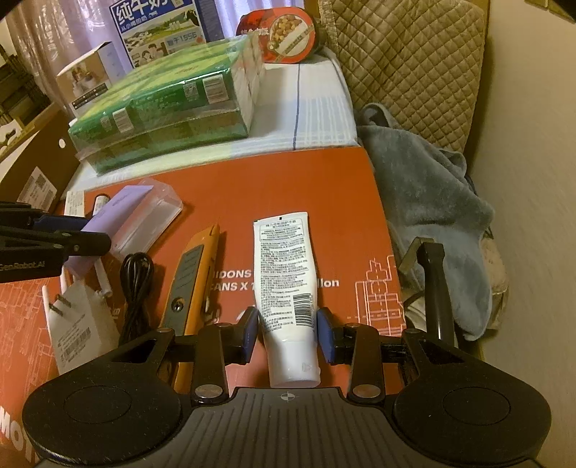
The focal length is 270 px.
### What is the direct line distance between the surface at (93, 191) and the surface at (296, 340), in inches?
approx 14.7 in

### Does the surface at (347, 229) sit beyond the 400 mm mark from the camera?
Nope.

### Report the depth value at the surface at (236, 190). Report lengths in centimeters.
Close to 26.0 cm.

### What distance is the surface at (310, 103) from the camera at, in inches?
Depth: 13.5 in.

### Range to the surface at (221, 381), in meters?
It's about 0.061 m away.

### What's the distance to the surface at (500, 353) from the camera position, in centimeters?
56.9 cm, roughly.

